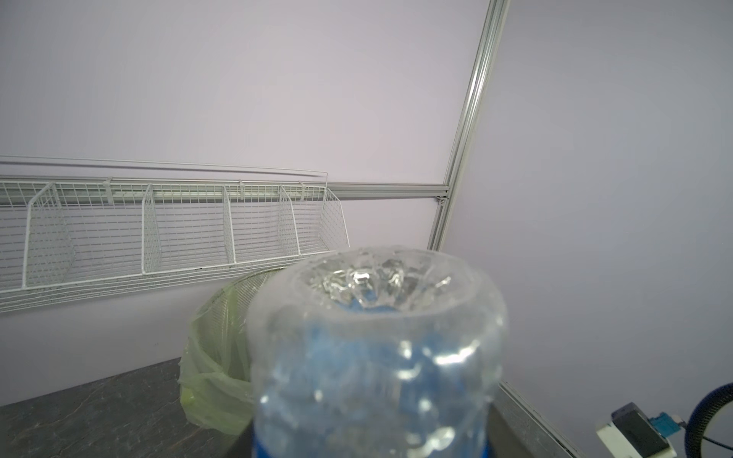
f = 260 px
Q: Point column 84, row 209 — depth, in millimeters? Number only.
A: 429
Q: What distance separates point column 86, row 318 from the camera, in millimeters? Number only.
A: 491
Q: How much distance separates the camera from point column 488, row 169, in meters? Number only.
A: 0.763
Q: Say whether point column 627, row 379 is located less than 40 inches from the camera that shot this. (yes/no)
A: yes
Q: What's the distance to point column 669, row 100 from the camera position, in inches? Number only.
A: 18.2
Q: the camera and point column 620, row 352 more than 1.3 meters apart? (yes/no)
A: no
